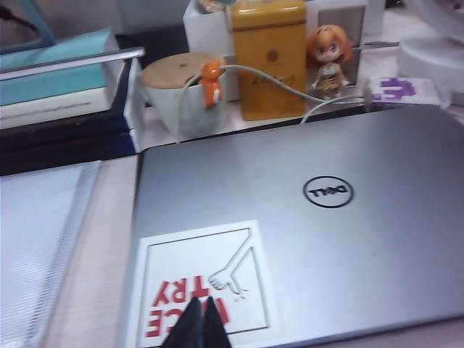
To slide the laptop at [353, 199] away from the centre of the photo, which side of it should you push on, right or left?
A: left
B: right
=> A
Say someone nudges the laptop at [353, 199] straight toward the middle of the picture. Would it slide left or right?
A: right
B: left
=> B
